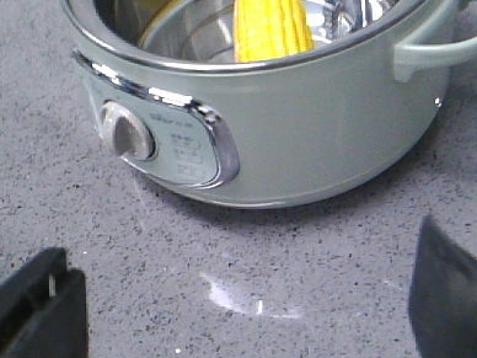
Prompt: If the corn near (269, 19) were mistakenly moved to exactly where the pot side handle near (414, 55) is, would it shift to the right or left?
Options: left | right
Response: right

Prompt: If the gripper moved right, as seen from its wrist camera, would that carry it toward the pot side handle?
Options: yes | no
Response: yes

